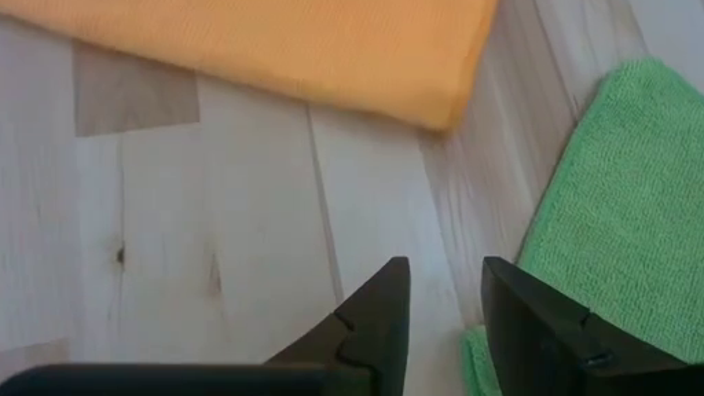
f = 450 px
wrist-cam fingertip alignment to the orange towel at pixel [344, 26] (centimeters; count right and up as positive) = (-4, +6)
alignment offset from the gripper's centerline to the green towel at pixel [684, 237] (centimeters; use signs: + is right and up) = (+11, -3)
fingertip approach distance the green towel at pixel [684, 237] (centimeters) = 8
